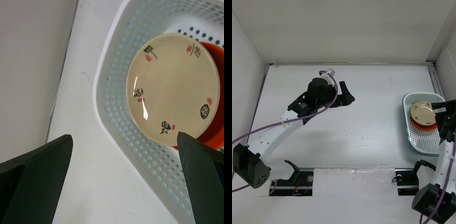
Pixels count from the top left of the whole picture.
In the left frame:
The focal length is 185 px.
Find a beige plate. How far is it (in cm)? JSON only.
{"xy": [172, 86], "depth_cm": 25.4}
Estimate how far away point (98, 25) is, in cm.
44.5
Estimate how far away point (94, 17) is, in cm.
45.2
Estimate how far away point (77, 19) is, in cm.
51.2
